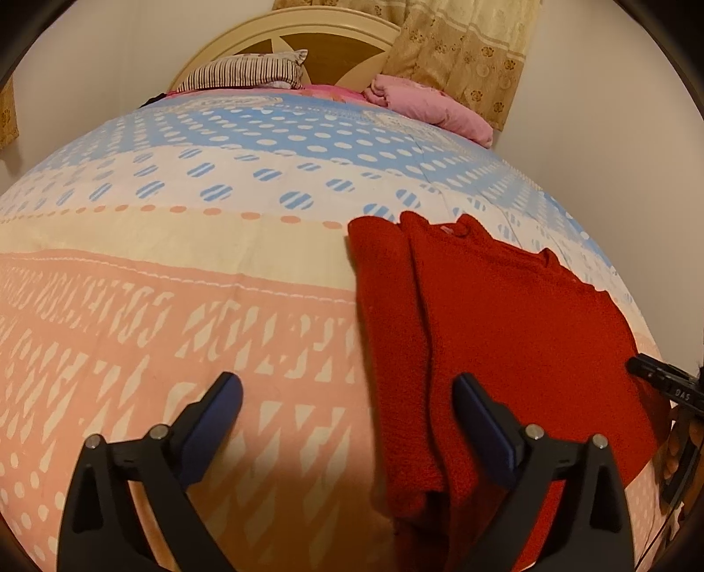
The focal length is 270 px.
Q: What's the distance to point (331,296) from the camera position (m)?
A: 0.157 metres
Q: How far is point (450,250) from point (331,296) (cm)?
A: 9.9 centimetres
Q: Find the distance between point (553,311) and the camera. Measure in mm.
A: 187 millimetres
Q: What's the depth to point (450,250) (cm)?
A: 19.0 centimetres
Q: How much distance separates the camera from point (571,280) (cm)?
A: 23.7 centimetres
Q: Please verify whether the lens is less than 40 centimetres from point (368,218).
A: yes
